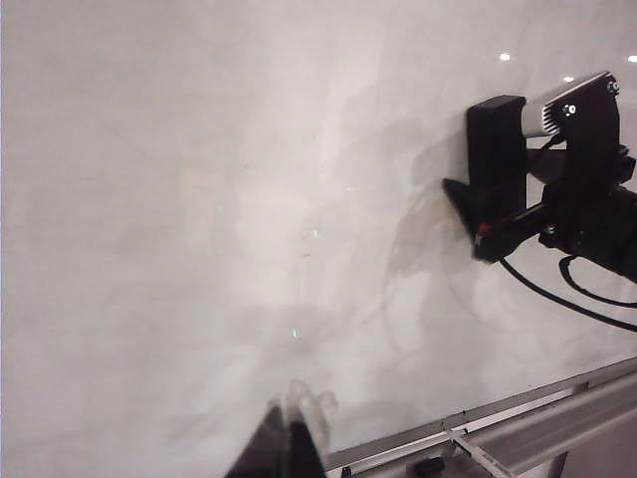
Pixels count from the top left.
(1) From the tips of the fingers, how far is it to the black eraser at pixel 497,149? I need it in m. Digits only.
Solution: 0.286
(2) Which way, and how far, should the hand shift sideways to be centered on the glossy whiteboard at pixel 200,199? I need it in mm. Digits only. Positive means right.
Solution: -70
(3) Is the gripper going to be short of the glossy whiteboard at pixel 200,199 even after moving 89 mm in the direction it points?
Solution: yes
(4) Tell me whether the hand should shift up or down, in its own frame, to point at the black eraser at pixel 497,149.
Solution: up
